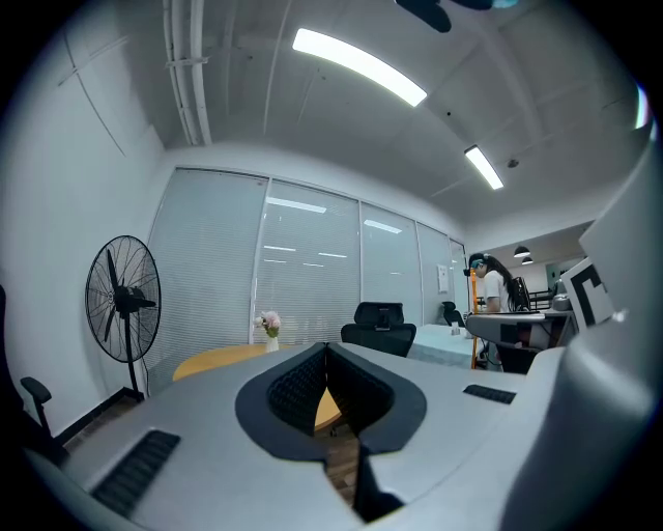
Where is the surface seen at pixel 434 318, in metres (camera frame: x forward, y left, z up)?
(2.196, -1.689, -0.872)

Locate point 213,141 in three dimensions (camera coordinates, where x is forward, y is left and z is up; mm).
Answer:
(1270, 1351, 1437)

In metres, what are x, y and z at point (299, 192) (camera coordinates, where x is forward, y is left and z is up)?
(1.624, 0.340, 0.810)

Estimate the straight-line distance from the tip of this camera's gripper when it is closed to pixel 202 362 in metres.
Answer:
1.126

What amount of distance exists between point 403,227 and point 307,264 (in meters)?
1.602

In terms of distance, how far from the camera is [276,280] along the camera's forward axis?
1379mm

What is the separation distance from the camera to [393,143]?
2118 millimetres

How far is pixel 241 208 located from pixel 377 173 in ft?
6.561

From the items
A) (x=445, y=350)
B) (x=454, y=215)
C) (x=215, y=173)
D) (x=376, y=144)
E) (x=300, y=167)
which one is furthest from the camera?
(x=454, y=215)

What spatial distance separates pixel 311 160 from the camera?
1.737m

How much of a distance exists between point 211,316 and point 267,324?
31.36 inches

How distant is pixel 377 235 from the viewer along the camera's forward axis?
1.955 meters

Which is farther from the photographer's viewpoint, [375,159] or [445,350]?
[375,159]

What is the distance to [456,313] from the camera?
83.28 inches

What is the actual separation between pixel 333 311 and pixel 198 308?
4.076ft

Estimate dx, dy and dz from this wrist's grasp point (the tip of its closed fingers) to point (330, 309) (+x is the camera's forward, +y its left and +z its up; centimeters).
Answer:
(142.7, 0.4, -39.3)

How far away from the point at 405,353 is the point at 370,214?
1647 mm

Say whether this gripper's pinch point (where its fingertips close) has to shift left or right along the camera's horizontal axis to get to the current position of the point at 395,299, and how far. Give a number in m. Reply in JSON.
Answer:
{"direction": "right", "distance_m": 0.820}

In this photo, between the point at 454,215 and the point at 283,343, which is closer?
the point at 283,343

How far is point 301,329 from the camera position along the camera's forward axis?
4.560 ft

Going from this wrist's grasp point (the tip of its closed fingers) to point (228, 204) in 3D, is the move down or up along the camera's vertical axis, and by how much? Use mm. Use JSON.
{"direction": "up", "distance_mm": 638}

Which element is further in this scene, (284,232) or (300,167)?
(300,167)

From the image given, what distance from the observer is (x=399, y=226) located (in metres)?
2.172

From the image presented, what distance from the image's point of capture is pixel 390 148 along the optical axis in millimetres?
2231

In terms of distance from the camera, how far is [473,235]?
3.174 m

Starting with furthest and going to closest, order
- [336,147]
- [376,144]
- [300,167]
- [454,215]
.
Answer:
[454,215] > [376,144] > [336,147] > [300,167]

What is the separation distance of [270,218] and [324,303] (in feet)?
3.274
